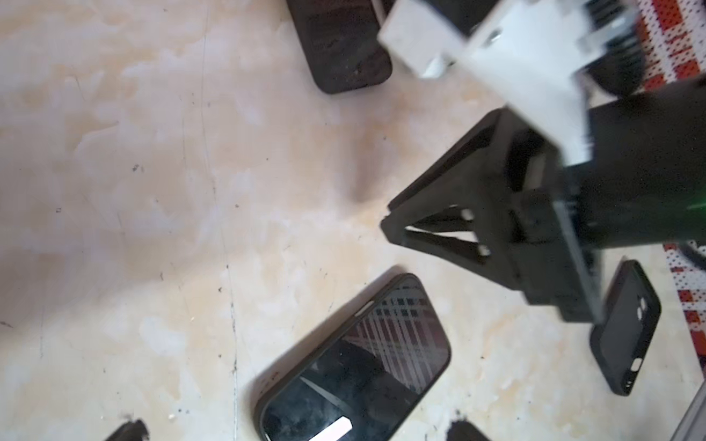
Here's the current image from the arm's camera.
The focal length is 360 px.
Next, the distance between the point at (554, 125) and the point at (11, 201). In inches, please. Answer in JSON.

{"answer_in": 9.1}

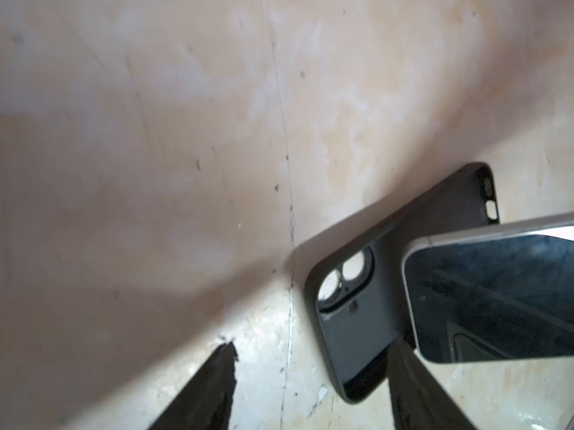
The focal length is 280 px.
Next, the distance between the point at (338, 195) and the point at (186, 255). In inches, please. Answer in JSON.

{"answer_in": 2.8}

